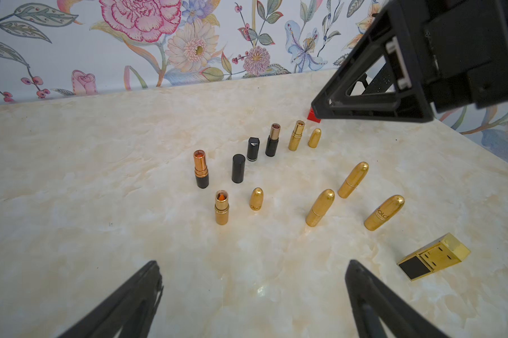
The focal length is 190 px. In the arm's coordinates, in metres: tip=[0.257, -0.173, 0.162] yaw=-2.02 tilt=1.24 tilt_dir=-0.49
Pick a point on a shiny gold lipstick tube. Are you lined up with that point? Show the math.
Shiny gold lipstick tube: at (392, 204)
Where the gripper would land if lowered straight down: (237, 319)
Error right in the image ≈ 0.195 m
Error up in the image ≈ 0.107 m
Image right, in the arm's axes = (cos(yaw), sin(yaw)) = (cos(-2.02), sin(-2.02)) = (-0.434, -0.901)
Image up, in the arm's axes = (-sin(yaw), cos(yaw)) = (0.901, -0.434)
Move = error right × image right + error up × image up = 0.195 × (-0.434, -0.901) + 0.107 × (0.901, -0.434) = (0.012, -0.222) m
Goal = tip + move = (0.257, -0.173) + (0.012, -0.222) = (0.269, -0.395) m
Distance to move = √(0.012² + (-0.222)²) = 0.222 m
Lined up (within 0.02 m)? 0.222 ≥ 0.02, so no
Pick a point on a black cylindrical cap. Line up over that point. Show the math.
Black cylindrical cap: at (238, 160)
Where the gripper would land if lowered straight down: (237, 319)
Error right in the image ≈ -0.012 m
Error up in the image ≈ 0.179 m
Image right, in the arm's axes = (cos(yaw), sin(yaw)) = (cos(-2.02), sin(-2.02)) = (-0.434, -0.901)
Image up, in the arm's axes = (-sin(yaw), cos(yaw)) = (0.901, -0.434)
Move = error right × image right + error up × image up = -0.012 × (-0.434, -0.901) + 0.179 × (0.901, -0.434) = (0.166, -0.067) m
Goal = tip + move = (0.257, -0.173) + (0.166, -0.067) = (0.423, -0.240) m
Distance to move = √(0.166² + (-0.067)²) = 0.179 m
Lined up before the move (within 0.02 m)? 0.179 ≥ 0.02, so no
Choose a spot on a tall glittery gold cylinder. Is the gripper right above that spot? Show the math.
Tall glittery gold cylinder: at (299, 128)
Where the gripper would land if lowered straight down: (237, 319)
Error right in the image ≈ 0.096 m
Error up in the image ≈ 0.263 m
Image right, in the arm's axes = (cos(yaw), sin(yaw)) = (cos(-2.02), sin(-2.02)) = (-0.434, -0.901)
Image up, in the arm's axes = (-sin(yaw), cos(yaw)) = (0.901, -0.434)
Move = error right × image right + error up × image up = 0.096 × (-0.434, -0.901) + 0.263 × (0.901, -0.434) = (0.195, -0.201) m
Goal = tip + move = (0.257, -0.173) + (0.195, -0.201) = (0.452, -0.374) m
Distance to move = √(0.195² + (-0.201)²) = 0.280 m
Lined up (within 0.02 m)? 0.280 ≥ 0.02, so no
